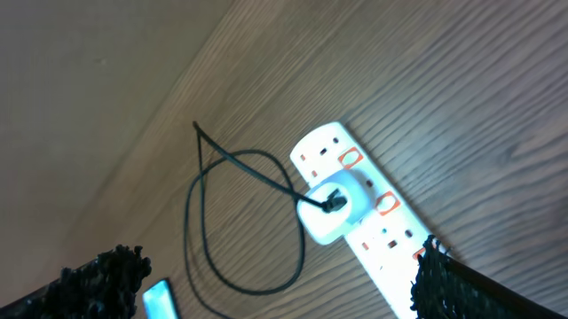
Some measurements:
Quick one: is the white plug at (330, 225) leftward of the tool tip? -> nope
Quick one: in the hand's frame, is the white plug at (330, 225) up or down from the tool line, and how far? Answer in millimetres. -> down: 87 mm
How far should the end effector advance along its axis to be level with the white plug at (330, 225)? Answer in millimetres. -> 134 mm
